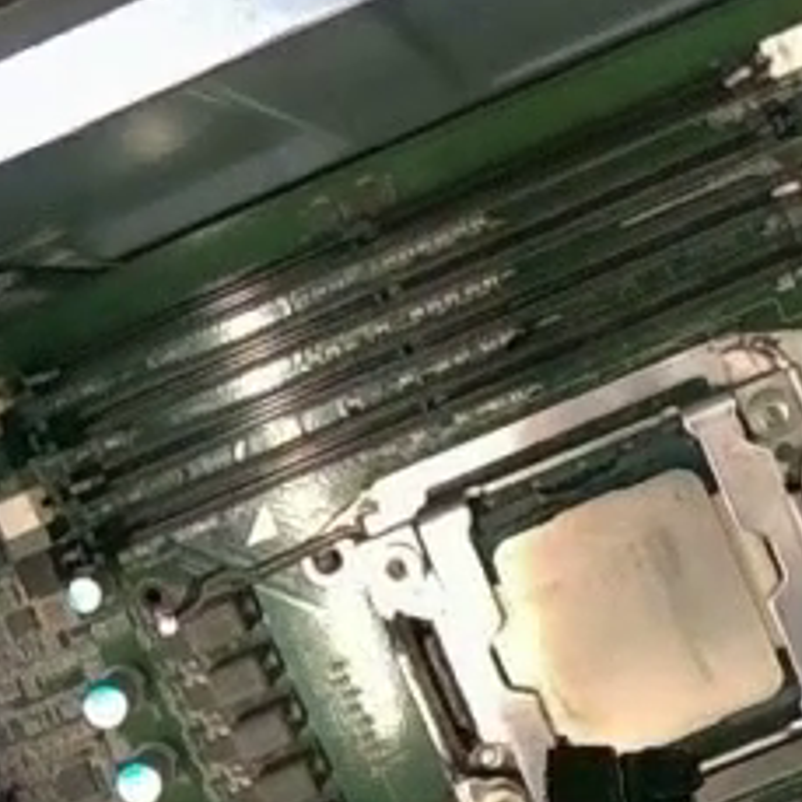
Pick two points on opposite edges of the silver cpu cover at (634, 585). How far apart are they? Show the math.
Physical span ~ 7.5 cm
Edges: (561, 405), (722, 800)
Span in the image = sqrt((722 - 561)**2 + (800 - 405)**2) = 427 px
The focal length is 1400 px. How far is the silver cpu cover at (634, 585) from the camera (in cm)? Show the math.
Distance from the camera = focal length * physical span / span in the image = 1400 * 7.5 / 427 = 24.6 cm
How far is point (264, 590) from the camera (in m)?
0.246
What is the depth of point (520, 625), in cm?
23.7
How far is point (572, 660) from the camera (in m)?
0.237
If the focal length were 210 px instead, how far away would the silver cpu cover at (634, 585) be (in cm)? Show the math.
Distance from the camera = focal length * physical span / span in the image = 210 * 7.5 / 427 = 3.7 cm
